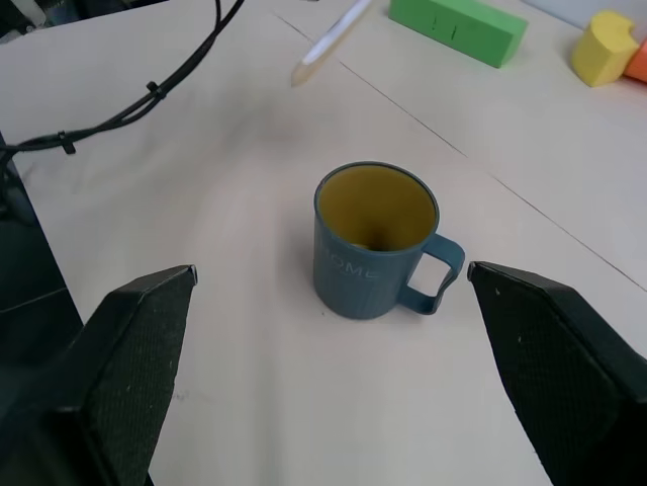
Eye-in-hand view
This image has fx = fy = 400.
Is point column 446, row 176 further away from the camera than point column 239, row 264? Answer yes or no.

yes

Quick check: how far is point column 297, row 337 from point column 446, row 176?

Looks like 9.3 inches.

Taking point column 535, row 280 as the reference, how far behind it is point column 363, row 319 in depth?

It's 8.8 inches deeper.

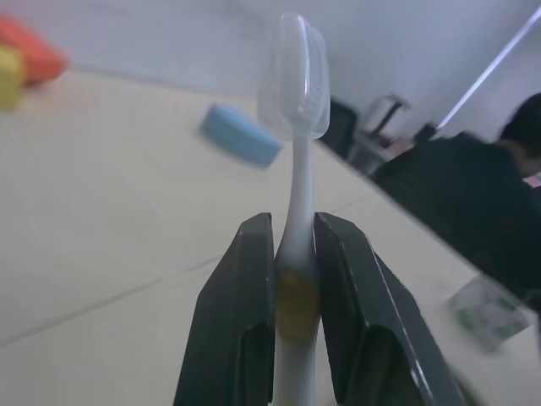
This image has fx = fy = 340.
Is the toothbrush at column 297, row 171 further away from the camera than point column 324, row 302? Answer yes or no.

yes

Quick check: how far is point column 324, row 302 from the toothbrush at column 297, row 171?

Looks like 1.8 inches.

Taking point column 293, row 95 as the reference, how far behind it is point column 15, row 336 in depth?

It's 2.2 inches deeper.

